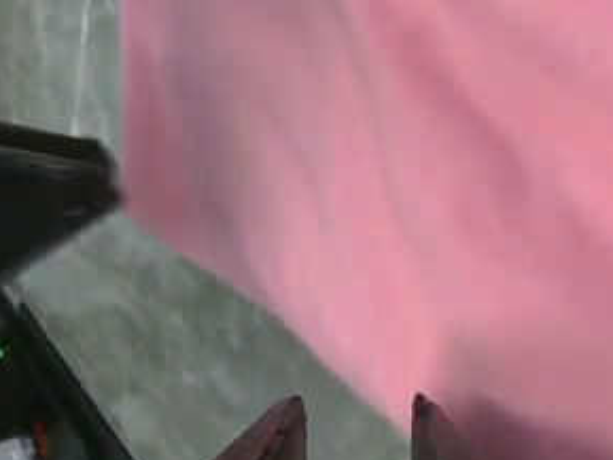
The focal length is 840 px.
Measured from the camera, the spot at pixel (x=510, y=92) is 5.8 inches away.
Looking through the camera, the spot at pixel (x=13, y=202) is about 8.7 inches away.
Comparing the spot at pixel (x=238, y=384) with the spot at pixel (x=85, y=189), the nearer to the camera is the spot at pixel (x=85, y=189).
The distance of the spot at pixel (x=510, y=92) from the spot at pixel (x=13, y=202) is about 5.2 inches.
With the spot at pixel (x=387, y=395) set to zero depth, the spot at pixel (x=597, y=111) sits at -2.3 inches.
